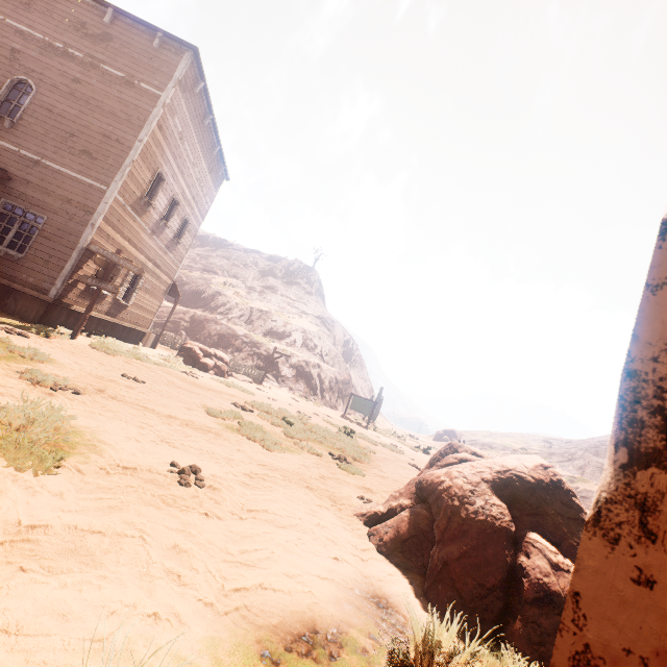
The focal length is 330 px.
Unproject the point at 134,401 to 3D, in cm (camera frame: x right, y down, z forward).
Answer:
(-394, 135, 662)

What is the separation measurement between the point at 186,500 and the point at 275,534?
98 cm

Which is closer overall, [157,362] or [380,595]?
[380,595]

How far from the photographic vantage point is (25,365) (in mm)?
5930

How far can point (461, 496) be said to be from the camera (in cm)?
375

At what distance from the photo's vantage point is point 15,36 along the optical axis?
11242mm

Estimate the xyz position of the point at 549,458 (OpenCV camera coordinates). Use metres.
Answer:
(21.88, 12.60, 33.75)

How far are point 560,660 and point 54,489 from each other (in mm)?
3493

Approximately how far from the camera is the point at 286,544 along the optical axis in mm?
3305

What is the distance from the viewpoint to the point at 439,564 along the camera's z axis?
3.44 meters

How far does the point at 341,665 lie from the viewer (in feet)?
6.83

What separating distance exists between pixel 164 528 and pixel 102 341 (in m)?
12.3

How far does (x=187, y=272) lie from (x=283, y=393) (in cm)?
2458

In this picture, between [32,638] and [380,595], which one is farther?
[380,595]

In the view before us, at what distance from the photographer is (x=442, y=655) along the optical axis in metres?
2.31

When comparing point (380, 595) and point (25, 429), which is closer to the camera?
point (380, 595)

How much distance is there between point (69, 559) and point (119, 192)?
12.7 metres

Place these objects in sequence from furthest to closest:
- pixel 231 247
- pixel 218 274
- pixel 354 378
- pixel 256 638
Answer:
1. pixel 231 247
2. pixel 354 378
3. pixel 218 274
4. pixel 256 638

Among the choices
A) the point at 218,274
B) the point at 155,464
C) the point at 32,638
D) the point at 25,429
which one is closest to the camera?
the point at 32,638

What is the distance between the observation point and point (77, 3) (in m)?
11.7

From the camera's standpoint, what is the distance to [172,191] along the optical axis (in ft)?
48.7

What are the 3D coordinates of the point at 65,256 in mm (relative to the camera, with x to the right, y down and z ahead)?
(-8625, -2462, 10719)

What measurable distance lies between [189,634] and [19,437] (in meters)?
2.58
